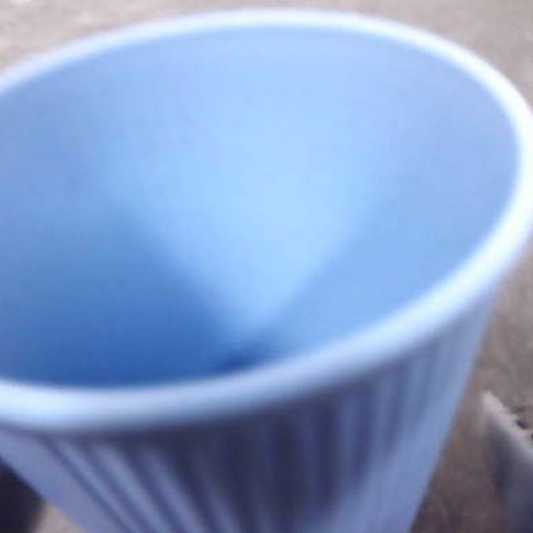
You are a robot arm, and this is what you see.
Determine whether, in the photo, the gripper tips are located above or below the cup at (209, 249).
below
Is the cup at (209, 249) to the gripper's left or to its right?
left
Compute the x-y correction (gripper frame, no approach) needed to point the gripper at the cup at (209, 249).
left: 1.4 centimeters and up: 3.5 centimeters
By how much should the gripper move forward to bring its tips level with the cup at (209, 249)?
approx. 1.2 centimeters
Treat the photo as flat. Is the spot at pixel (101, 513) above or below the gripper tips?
below
